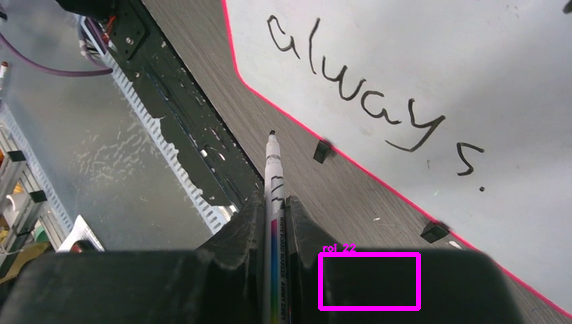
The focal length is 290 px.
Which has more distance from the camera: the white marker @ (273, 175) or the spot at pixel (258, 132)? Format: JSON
{"value": "spot at pixel (258, 132)"}
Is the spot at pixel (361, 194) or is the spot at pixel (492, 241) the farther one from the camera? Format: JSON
{"value": "spot at pixel (361, 194)"}
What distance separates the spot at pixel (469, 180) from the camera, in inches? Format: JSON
{"value_in": 8.6}
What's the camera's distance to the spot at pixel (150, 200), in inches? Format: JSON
{"value_in": 20.1}
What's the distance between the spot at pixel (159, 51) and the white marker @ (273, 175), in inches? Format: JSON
{"value_in": 15.7}
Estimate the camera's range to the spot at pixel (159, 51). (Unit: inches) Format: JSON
{"value_in": 17.8}
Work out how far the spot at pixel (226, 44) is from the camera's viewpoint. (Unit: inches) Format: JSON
{"value_in": 15.7}
